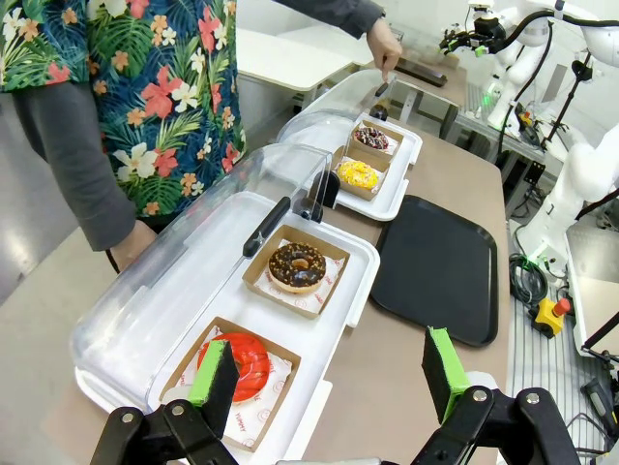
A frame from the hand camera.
how much further is the spot at pixel (396, 123) than the spot at pixel (543, 306) from the cam
Answer in cm. Digits only. 31.1
how far the spot at pixel (39, 339) from the spot at pixel (543, 306)
Answer in cm. Digits only. 194.7
Tell which is farther away: the spot at pixel (211, 154) or the spot at pixel (271, 366). spot at pixel (211, 154)
Estimate how far from the lens the spot at pixel (39, 339) is. Answer in cm. Digits only. 121.3
Which is further off, the spot at pixel (80, 281) or the spot at pixel (149, 203)? spot at pixel (80, 281)
